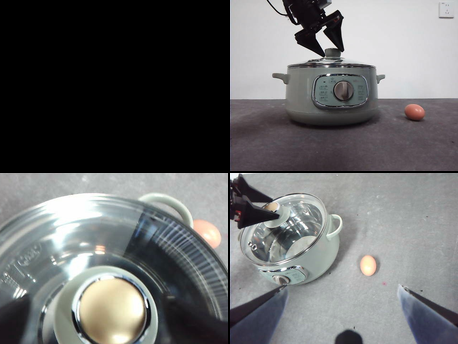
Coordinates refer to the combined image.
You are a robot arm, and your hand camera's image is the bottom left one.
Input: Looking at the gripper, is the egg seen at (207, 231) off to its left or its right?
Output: Right.
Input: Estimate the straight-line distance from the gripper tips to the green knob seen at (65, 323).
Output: ~2.9 cm.
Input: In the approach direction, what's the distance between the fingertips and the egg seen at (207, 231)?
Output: ~20.7 cm.
